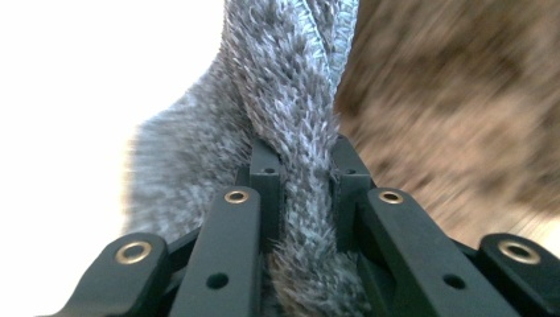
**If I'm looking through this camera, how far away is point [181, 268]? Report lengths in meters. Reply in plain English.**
From where the picture was taken, point [181, 268] is about 0.070 meters away.

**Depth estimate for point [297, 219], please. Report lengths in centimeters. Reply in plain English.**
The camera sees point [297, 219] at a depth of 8.2 centimeters.

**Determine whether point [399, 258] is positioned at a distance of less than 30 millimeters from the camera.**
no

